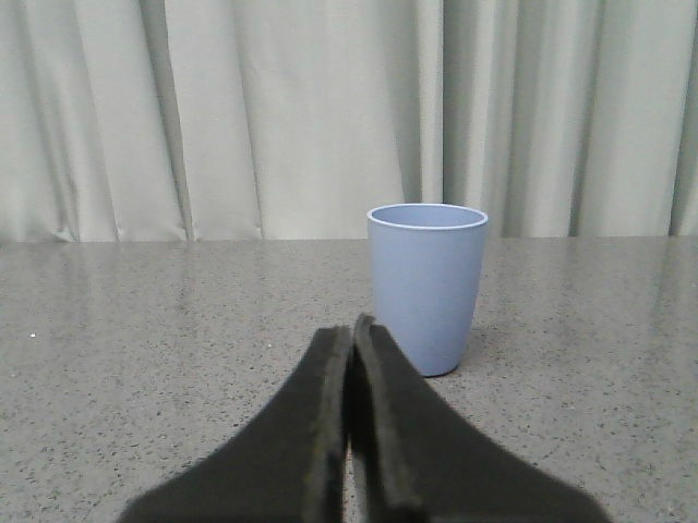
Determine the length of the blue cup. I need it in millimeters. 121 millimeters
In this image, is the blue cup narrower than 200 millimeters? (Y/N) Y
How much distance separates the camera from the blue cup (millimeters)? 319 millimeters
